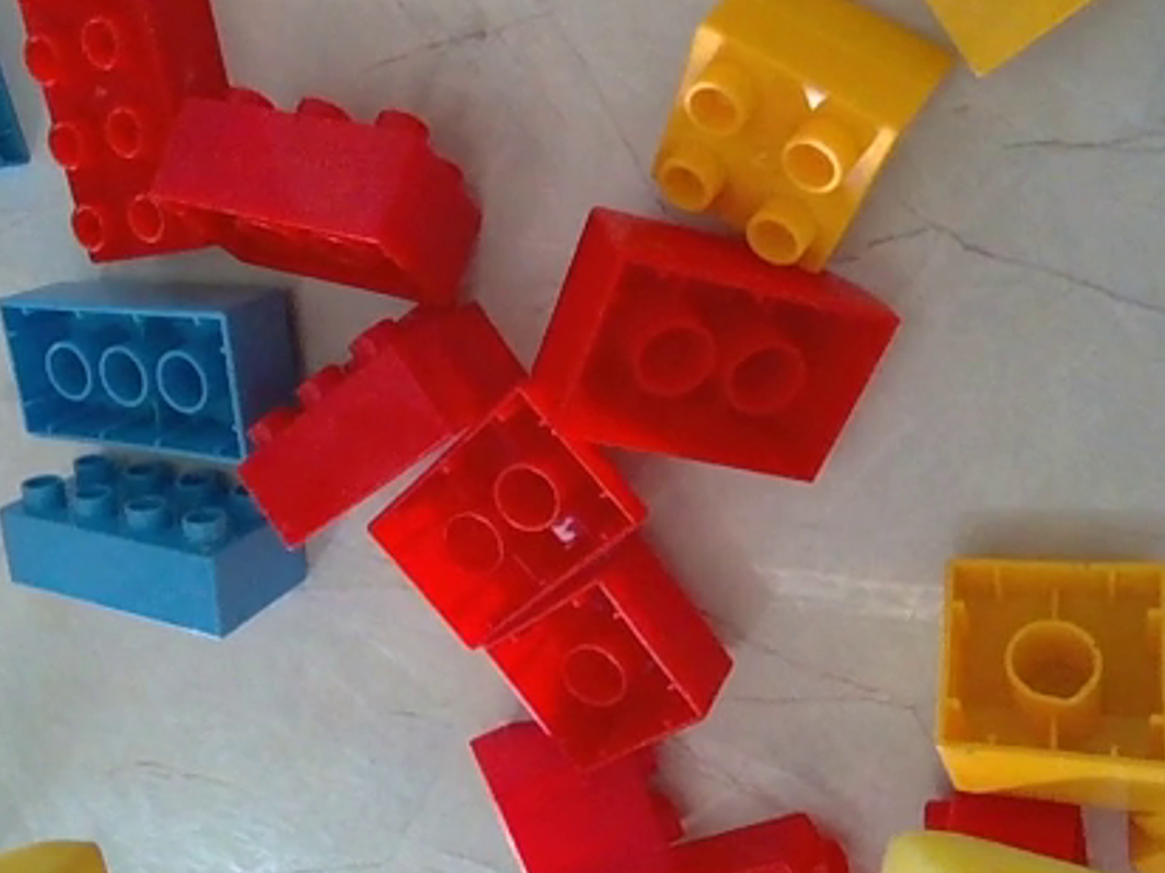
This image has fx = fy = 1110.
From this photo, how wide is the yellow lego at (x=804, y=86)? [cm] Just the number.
3.1
